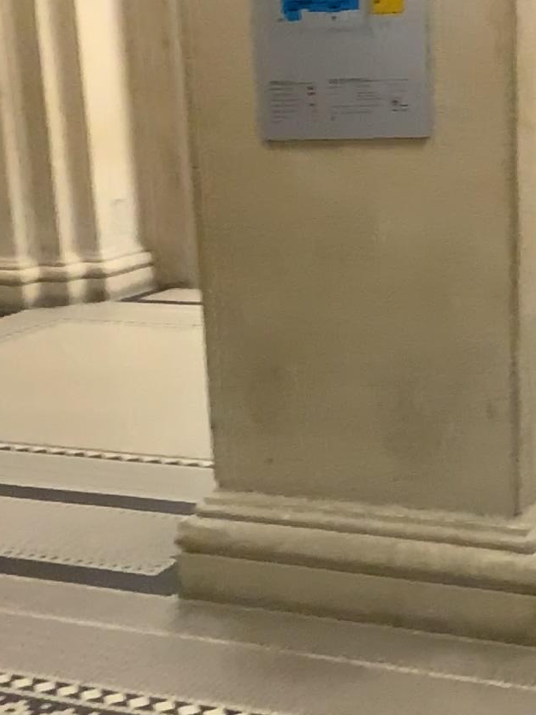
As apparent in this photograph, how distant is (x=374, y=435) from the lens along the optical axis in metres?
3.32

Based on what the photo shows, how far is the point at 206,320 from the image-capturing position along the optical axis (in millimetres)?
3445

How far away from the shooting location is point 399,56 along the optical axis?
121 inches

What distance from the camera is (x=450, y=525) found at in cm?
328

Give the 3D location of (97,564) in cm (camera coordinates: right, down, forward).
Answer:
(-48, 58, 387)

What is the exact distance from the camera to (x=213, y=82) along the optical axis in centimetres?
330

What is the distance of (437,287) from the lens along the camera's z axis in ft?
10.3

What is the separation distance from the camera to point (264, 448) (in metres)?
3.46

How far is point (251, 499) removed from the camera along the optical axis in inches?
137

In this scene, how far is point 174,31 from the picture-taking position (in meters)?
3.35
